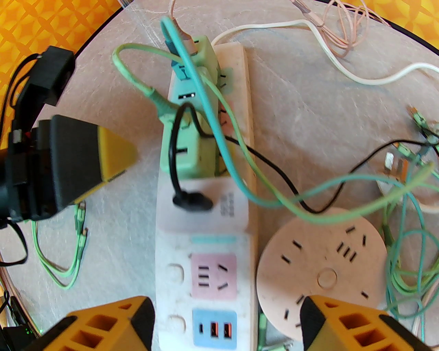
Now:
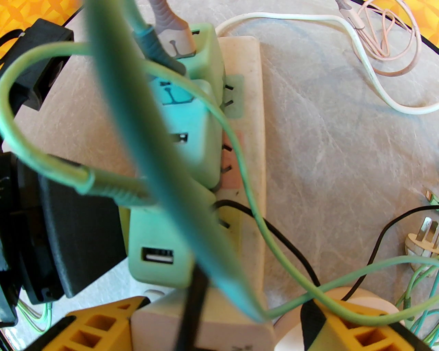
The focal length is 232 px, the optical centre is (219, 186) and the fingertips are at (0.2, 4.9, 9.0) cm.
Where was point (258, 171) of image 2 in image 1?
[244, 121]
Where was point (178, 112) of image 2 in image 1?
[189, 82]
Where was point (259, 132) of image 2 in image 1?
[244, 99]
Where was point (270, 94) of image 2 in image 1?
[260, 80]
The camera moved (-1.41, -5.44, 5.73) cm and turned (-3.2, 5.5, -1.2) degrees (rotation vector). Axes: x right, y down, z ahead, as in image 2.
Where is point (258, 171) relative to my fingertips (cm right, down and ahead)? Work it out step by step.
In image 1: (244, 121)
Lens distortion: small
Corrected for the turn = (244, 121) rotated by (3.2, -5.5, 1.2) degrees = (223, 108)
Shift in y = 108 - 171 = -63 px
Pixels from centre = 108 - 186 = -78 px
Depth = (focal length * move down - pixels from centre * move ahead) / shift = (232 * (-5.44) - (-78) * 5.73) / (-63) = (-1262.08 - (-446.94)) / (-63) = -815.14 / (-63) = 12.9 cm
Right of the camera = (x - centre x) * depth / focal length = (258 - 219) * 12.9 / 232 = 2.2 cm
Down from the camera = (y - centre y) * depth / focal length = (171 - 186) * 12.9 / 232 = -0.8 cm
Offset = (right, down, depth) - fingertips = (2.2, -0.8, 12.9) - (0.2, 4.9, 9.0) = (2.0, -5.7, 3.9) cm
Between the fingers? no
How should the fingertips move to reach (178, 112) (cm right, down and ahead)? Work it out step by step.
In image 1: (189, 82)
Lens distortion: too large to triangulate
Depth: about 9.9 cm
Right of the camera: about -1.9 cm
Down from the camera: about -3.4 cm
Offset = (right, down, depth) - fingertips = (-1.9, -3.4, 9.9) - (0.2, 4.9, 9.0) = (-2.1, -8.3, 0.9) cm
Between the fingers? no
